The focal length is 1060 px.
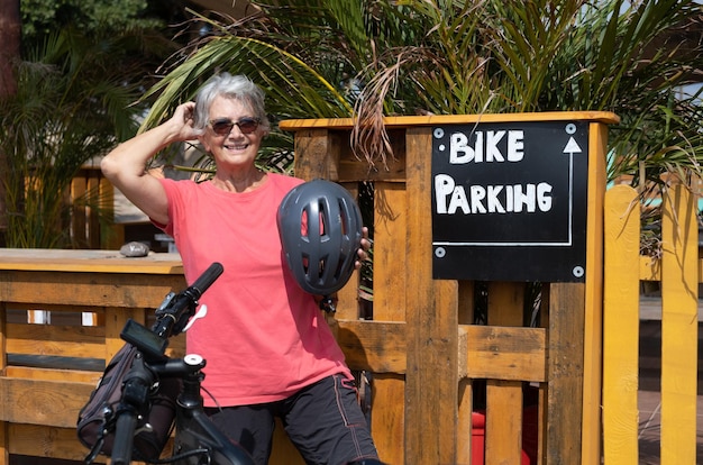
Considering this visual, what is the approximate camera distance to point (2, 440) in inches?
177

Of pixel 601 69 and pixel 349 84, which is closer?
pixel 601 69

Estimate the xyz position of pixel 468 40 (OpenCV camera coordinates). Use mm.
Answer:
(426, -695, 3844)

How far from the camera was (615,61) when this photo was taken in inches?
164

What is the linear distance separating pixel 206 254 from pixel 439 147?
96 cm

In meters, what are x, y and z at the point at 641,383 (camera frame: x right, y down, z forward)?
(2.14, 1.11, 7.80)

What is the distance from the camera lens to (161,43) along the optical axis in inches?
430

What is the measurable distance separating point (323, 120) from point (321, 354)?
93 cm

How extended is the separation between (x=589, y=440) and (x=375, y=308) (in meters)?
0.89

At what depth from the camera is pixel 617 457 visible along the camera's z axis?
368 cm

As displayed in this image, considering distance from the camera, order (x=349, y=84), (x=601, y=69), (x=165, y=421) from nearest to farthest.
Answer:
(x=165, y=421) < (x=601, y=69) < (x=349, y=84)

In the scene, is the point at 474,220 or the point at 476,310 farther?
the point at 476,310

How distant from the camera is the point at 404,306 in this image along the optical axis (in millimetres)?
3861

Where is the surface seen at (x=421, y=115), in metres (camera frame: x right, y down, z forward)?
(0.27, -0.45, 4.10)

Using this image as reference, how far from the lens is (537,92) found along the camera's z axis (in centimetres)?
392

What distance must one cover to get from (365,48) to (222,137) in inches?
42.6

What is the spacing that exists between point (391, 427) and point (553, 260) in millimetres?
877

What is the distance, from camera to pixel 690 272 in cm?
361

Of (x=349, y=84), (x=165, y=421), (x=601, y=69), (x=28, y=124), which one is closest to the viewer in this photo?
(x=165, y=421)

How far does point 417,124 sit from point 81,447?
195cm

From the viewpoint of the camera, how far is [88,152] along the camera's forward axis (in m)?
10.3

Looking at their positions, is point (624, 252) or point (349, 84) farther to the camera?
point (349, 84)

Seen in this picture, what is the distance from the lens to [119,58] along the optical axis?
10.7m
